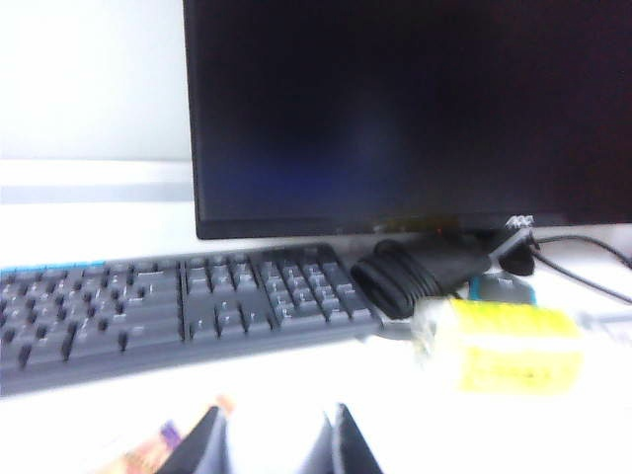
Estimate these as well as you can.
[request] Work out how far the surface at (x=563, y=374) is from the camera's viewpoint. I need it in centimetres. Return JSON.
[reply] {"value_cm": 30.7}
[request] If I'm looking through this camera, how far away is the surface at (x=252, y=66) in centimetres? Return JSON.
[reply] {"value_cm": 28.7}
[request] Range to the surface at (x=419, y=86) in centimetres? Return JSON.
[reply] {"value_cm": 31.7}
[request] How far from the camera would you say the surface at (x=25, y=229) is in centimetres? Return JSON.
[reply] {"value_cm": 38.2}
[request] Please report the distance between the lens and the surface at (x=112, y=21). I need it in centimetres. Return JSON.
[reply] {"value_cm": 35.0}
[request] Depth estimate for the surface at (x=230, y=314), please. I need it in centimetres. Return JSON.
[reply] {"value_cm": 34.0}
